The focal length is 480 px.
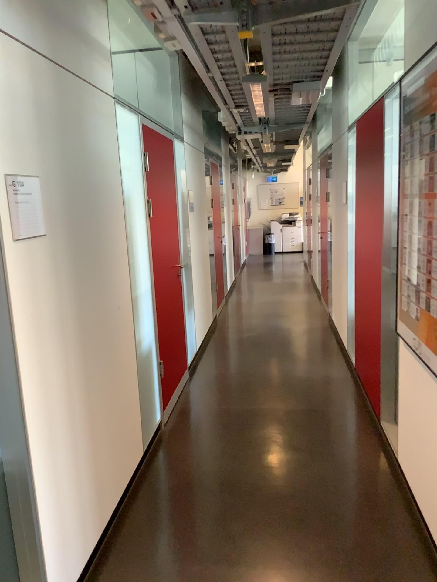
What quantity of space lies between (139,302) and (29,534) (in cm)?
148

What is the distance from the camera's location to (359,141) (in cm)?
347

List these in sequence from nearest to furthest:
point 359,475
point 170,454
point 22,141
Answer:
point 22,141 < point 359,475 < point 170,454

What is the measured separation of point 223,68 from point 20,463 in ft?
7.39

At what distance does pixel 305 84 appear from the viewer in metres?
3.11

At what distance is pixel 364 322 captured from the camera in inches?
144

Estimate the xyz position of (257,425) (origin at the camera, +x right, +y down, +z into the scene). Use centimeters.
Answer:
(28, 100, 342)

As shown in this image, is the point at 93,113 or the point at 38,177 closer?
the point at 38,177

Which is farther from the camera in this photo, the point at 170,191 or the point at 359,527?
the point at 170,191

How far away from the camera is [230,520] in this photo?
2414 mm

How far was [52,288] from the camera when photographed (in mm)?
1830

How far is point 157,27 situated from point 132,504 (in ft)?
7.77

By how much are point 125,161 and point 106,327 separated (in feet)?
3.24

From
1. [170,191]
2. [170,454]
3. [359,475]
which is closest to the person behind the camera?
[359,475]

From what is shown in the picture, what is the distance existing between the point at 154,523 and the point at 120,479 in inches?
11.9

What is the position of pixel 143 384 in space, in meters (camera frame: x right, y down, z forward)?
(-0.46, 0.62, 3.01)

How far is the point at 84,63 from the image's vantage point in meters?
2.22

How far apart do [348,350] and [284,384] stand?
2.46 feet

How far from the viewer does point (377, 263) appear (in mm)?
3266

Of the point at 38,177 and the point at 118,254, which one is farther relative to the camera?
the point at 118,254

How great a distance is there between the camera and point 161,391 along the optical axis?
3.52 m

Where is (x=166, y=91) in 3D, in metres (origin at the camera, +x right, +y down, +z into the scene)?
(-0.48, -1.81, 4.52)

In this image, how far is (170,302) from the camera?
380 cm
